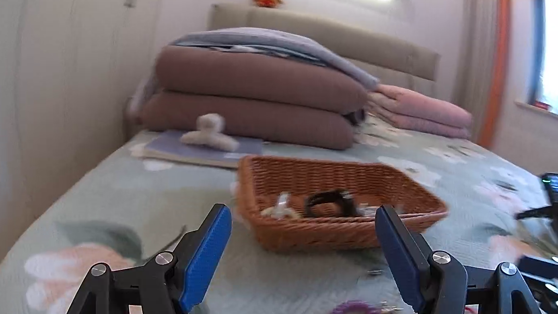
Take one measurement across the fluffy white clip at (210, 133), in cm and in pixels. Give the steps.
Actual size ≈ 7.6 cm
Endpoints: (208, 147), (215, 113)
Size in pixels = sqrt((215 - 208)^2 + (147 - 113)^2) = 35 px
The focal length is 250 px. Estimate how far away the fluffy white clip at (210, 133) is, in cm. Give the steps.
Distance from the camera = focal length * actual size / size in pixels = 250 * 7.6 / 35 = 54.3 cm
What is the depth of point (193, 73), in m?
0.580
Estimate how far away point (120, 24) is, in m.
1.086
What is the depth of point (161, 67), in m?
0.552
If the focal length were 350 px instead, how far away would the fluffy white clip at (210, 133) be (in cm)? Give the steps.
Distance from the camera = focal length * actual size / size in pixels = 350 * 7.6 / 35 = 76.0 cm
